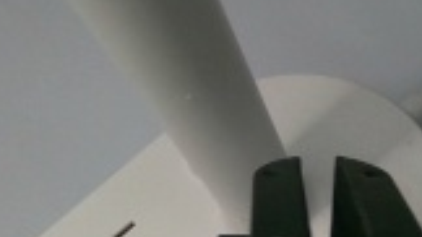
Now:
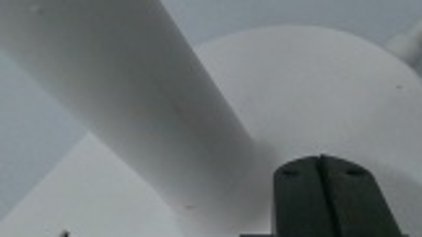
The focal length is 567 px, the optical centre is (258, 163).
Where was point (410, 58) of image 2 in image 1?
[418, 115]
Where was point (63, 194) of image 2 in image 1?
[131, 190]
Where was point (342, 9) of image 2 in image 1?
[367, 58]
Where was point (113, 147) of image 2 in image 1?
[201, 173]
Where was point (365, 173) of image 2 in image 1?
on the gripper
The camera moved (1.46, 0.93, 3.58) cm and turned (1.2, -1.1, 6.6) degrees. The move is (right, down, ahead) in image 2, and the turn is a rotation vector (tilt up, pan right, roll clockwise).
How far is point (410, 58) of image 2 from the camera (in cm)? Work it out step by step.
Match in image 1: (418, 115)
Lens distortion: small
Without the rotation = (418, 115) rotated by (-1.2, 1.1, -6.6) degrees = (424, 108)
Disparity in y = 108 - 58 = 50 px
Pixels from centre = 108 - 163 = -55 px
Depth = (focal length · move down - pixels from centre · move ahead) / disparity = (567 · 0.93 - (-55) · 3.58) / 50 = (527.31 - (-196.9)) / 50 = 724.21 / 50 = 14.5 cm
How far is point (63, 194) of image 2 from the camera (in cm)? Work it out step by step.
Match in image 1: (131, 190)
Lens distortion: small
Without the rotation = (131, 190) rotated by (-1.2, 1.1, -6.6) degrees = (147, 216)
Disparity in x = 147 - 63 = 84 px
Pixels from centre = 147 - 258 = -111 px
Depth = (focal length · move right - pixels from centre · move ahead) / disparity = (567 · 1.46 - (-111) · 3.58) / 84 = (827.82 - (-397.38)) / 84 = 1225.2 / 84 = 14.6 cm
